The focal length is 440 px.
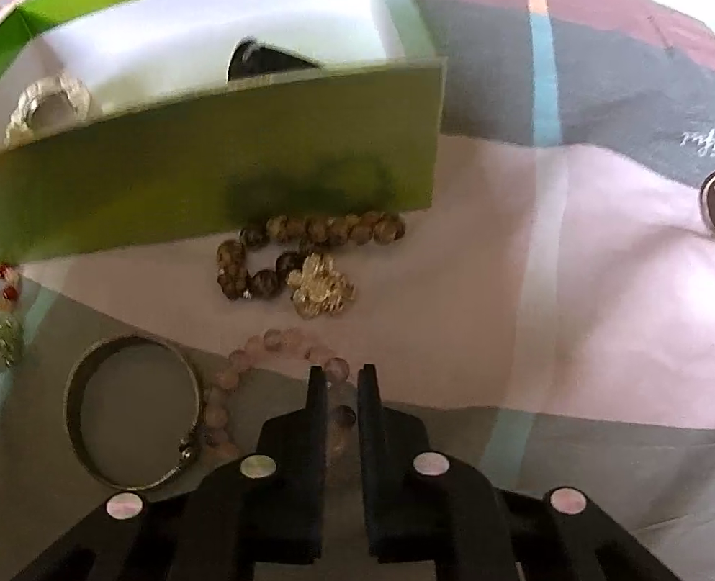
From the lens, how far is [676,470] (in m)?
0.123

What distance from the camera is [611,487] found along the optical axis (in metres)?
0.124

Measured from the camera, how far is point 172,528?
0.064m

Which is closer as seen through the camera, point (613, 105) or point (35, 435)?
point (35, 435)

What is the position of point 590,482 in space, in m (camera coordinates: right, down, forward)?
(0.079, 0.066, 0.126)

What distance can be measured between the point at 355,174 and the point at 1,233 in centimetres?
16.6

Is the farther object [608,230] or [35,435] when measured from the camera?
[608,230]

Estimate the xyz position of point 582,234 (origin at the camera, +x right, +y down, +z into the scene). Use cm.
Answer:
(9.7, -2.3, 17.2)

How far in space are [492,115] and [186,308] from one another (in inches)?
6.80

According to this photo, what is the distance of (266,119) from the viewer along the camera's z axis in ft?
0.428

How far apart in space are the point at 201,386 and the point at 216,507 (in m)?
0.094

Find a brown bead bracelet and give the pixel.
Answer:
[309,253]

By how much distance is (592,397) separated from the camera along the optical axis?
14.0 centimetres

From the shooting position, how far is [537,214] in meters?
0.177

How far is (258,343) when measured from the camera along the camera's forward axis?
158mm

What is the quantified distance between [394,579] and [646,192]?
19.9 centimetres

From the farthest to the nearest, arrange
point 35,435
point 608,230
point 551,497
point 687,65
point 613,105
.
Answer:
point 687,65 → point 613,105 → point 608,230 → point 35,435 → point 551,497

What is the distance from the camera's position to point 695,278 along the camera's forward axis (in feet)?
0.507
